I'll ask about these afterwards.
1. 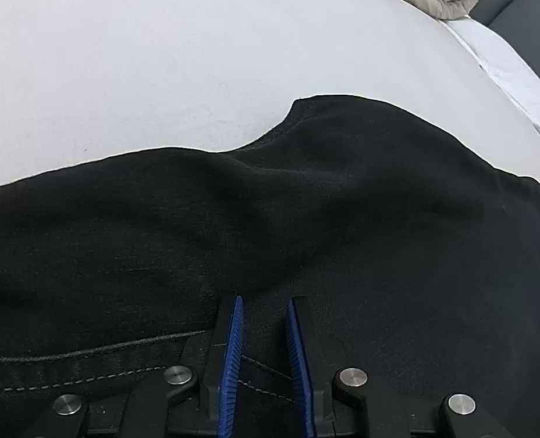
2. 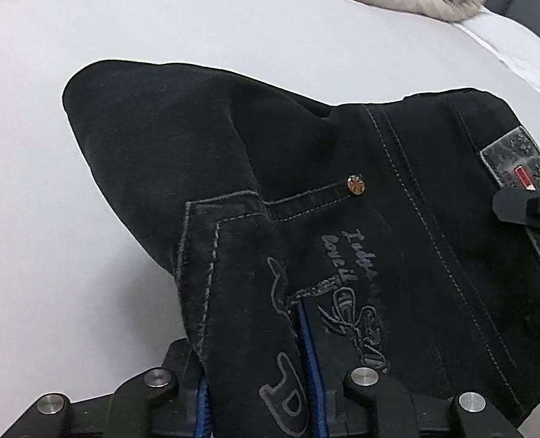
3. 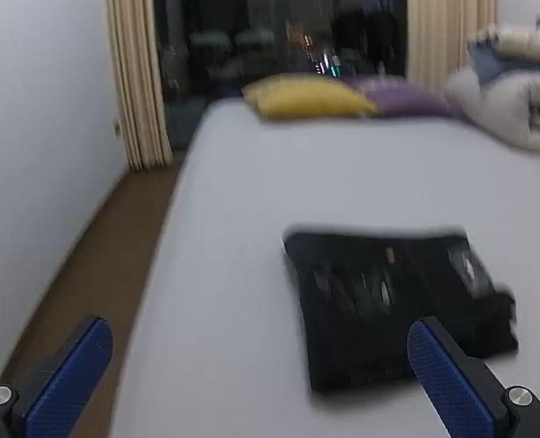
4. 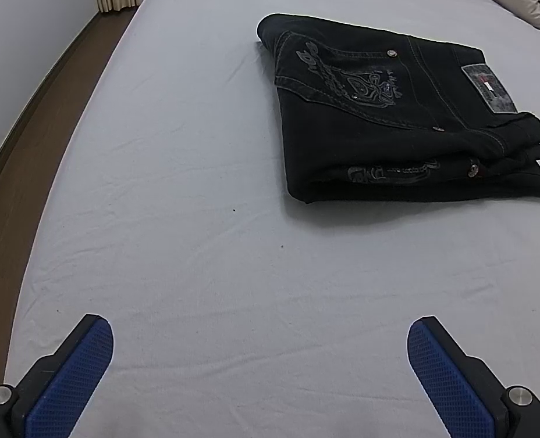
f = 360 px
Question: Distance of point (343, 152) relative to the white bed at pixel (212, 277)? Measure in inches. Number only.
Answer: 5.2

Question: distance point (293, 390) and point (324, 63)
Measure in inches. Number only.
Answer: 11.7

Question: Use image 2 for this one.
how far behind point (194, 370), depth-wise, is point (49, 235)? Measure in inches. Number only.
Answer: 7.9

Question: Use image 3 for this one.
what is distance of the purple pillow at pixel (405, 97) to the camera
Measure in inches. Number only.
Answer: 51.2

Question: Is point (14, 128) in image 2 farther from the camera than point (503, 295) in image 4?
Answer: Yes.

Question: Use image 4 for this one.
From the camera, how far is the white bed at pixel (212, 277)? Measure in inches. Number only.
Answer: 9.5

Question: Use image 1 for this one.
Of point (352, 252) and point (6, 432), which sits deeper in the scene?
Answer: point (352, 252)

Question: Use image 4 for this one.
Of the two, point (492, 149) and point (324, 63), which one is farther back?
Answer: point (324, 63)

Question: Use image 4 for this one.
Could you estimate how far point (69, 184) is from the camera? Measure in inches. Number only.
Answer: 10.9

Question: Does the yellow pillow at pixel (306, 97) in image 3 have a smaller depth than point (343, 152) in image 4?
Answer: No.

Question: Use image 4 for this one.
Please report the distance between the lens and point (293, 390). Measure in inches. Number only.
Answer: 7.8

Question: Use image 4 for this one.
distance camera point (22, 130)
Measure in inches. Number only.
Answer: 48.6

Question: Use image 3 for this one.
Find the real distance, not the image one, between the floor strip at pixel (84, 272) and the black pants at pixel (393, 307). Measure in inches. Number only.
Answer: 58.7

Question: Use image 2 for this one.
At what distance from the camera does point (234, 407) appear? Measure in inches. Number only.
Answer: 3.1

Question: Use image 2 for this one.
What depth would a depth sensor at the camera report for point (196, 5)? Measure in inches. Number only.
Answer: 26.7

